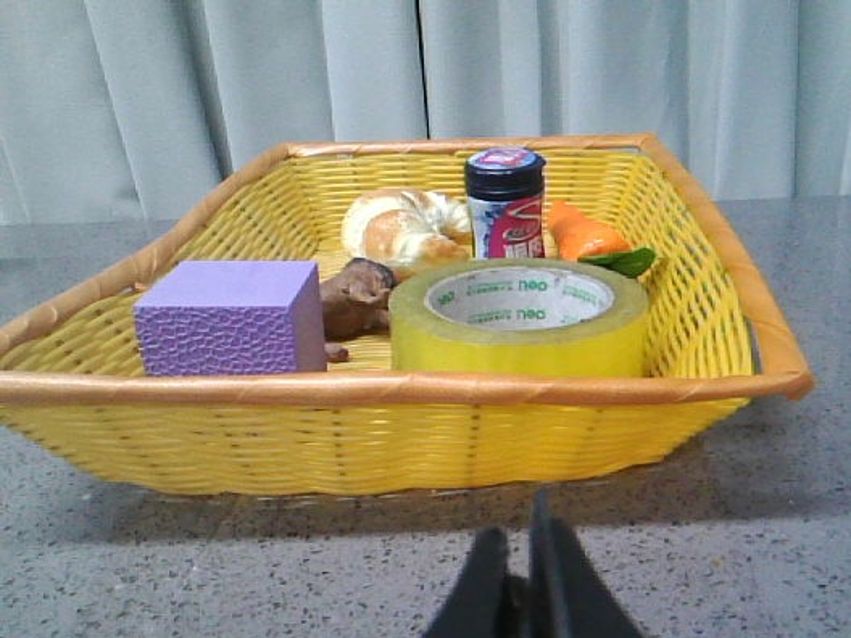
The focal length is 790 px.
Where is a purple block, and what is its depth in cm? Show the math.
Pixel: (229, 318)
Edges: (134, 320), (323, 316)
Size in pixels = sqrt((323 - 134)^2 + (320 - 316)^2) = 189 px
True size ≈ 7.8 cm
Depth = focal length * true size / size in pixels = 790 * 7.8 / 189 = 32.6 cm
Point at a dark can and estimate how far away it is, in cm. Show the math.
Pixel: (505, 202)
Edges: (468, 203), (542, 203)
Size in pixels = 542 - 468 = 74 px
True size ≈ 4.4 cm
Depth = focal length * true size / size in pixels = 790 * 4.4 / 74 = 47.0 cm
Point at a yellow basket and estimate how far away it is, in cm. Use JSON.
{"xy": [403, 427], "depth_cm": 27.0}
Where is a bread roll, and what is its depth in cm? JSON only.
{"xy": [403, 226], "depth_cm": 49.6}
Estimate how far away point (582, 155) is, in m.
0.597
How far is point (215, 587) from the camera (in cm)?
26.2
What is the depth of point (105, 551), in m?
0.283
